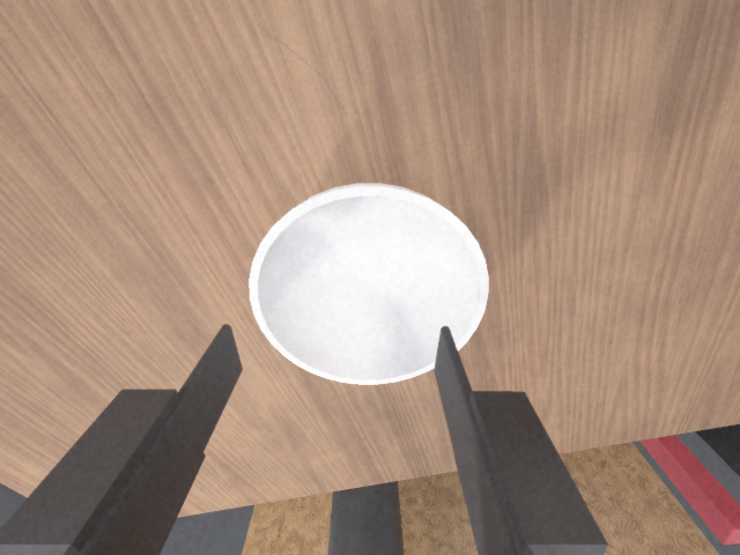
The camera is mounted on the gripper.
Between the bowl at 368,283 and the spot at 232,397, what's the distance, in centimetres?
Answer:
13.2 cm
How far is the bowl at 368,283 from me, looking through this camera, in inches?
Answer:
6.2 in
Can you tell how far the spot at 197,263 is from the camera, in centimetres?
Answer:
15.3 cm
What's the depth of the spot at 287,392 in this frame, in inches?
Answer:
8.1 in
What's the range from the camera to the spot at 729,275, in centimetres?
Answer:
16.2 cm
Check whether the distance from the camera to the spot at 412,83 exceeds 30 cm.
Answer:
Nope
